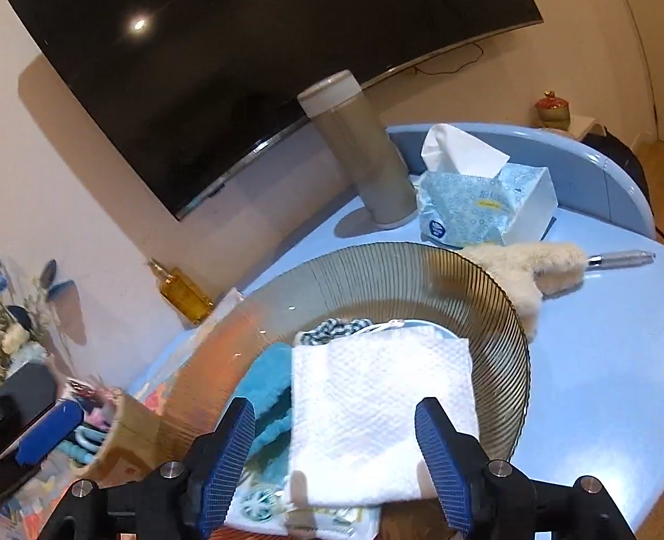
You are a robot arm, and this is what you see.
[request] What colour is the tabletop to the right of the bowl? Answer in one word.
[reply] Blue
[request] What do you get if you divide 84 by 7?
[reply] Dividing 84 by 7 gives 12.
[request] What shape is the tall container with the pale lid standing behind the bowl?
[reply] A tall cylinder
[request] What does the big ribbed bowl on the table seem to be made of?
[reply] Clear tinted glass or plastic
[request] What's the camera depth reading for the spot at pixel x=307, y=517? Answer in metres. Digits only.
[reply] 0.144
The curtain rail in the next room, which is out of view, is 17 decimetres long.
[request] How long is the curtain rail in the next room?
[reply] The curtain rail is 17 decimetres long.
